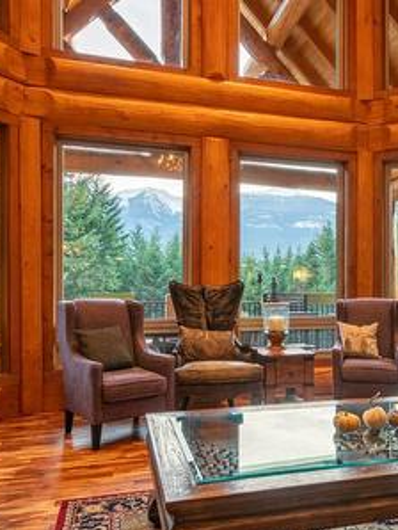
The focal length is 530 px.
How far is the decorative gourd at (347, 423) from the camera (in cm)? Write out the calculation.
Edges: (333, 421), (361, 421)
True span ≈ 12.0 cm
Span in pixels = 361 - 333 = 28 px
Depth = focal length · true span / span in pixels = 530 · 12.0 / 28 = 227.1 cm
